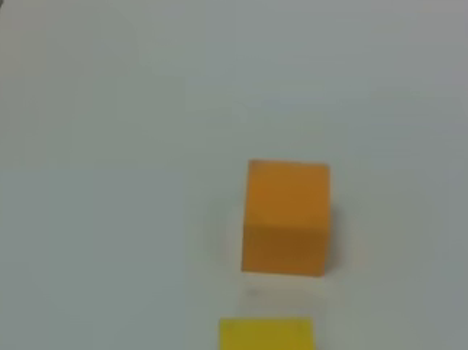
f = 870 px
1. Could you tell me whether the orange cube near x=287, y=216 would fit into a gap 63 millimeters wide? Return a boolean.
True
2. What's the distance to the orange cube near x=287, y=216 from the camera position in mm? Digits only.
402
